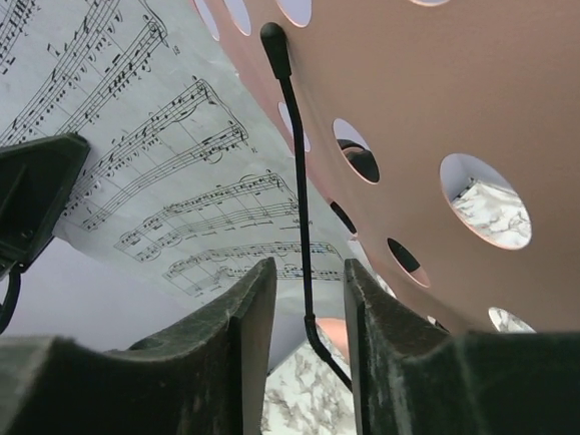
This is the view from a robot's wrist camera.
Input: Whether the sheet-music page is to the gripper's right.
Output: No
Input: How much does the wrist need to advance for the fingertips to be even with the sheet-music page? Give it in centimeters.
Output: Around 6 centimetres
